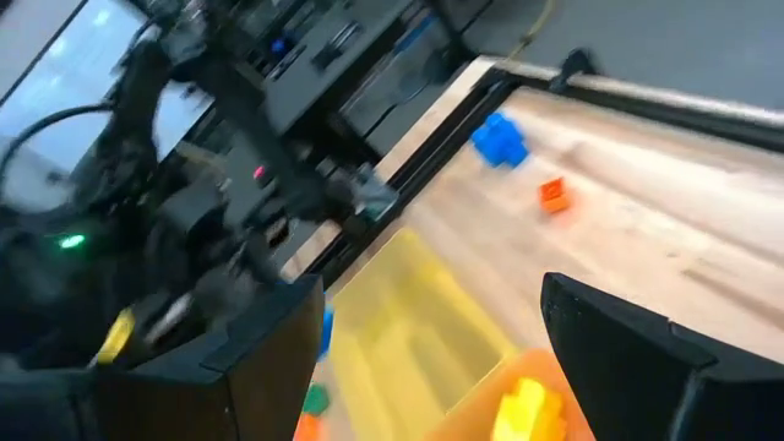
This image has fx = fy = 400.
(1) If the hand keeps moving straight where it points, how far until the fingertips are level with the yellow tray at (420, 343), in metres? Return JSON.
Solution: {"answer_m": 0.328}
